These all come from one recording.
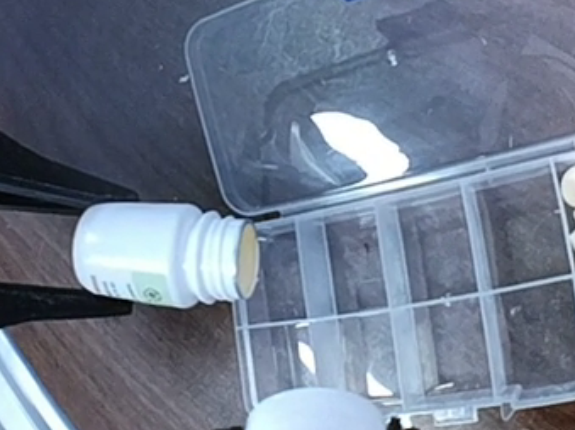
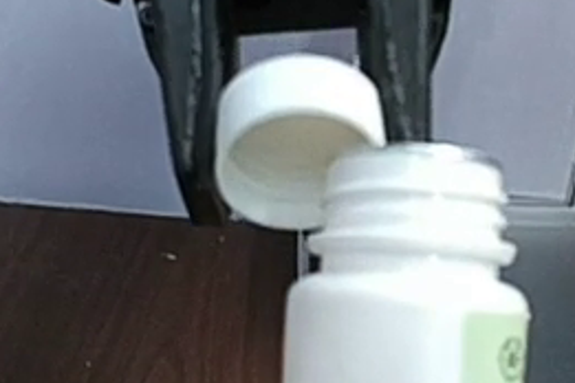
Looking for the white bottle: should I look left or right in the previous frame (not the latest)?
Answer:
left
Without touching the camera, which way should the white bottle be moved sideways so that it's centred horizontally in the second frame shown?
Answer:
left
